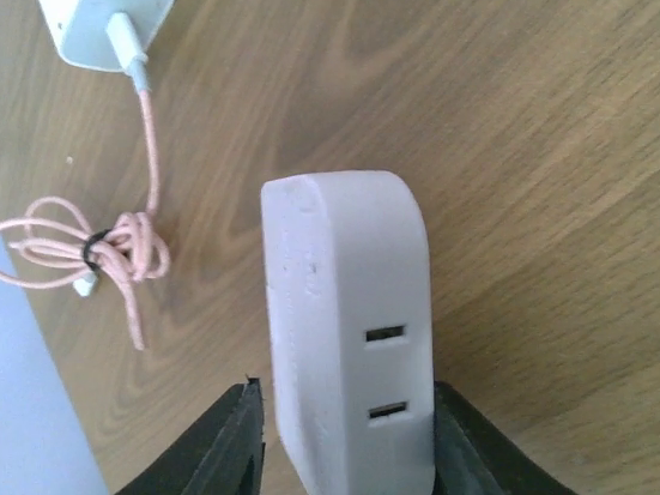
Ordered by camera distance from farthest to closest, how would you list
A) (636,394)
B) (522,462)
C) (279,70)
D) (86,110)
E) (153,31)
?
(86,110)
(153,31)
(279,70)
(636,394)
(522,462)

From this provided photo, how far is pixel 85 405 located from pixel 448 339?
0.677ft

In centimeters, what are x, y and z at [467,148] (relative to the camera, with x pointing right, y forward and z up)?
(2.8, 9.5, 2.0)

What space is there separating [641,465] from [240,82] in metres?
0.130

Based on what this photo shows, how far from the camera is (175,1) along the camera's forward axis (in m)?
0.150

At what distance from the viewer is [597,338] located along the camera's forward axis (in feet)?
0.275

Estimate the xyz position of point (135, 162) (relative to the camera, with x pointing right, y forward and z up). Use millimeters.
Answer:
(-73, 176, 32)

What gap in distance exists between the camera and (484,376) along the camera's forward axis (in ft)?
0.323

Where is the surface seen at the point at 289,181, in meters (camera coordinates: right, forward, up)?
(-0.008, 0.089, 0.012)

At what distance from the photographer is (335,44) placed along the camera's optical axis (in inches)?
4.42

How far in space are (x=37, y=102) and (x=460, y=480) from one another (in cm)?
25.0

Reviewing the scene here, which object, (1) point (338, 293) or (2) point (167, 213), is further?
(2) point (167, 213)

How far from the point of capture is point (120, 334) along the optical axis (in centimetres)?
20.1

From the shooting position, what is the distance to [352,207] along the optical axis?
0.248ft

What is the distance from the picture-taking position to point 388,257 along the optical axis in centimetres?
7.5

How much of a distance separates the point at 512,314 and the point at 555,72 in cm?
4.6

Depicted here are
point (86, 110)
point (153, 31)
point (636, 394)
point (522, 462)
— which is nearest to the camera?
point (522, 462)

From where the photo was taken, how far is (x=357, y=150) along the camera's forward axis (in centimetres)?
11.2

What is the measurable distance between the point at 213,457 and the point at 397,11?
0.305 ft

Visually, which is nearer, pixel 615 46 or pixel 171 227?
pixel 615 46

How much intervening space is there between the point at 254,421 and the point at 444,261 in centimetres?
5.1

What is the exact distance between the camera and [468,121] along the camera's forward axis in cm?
9.4
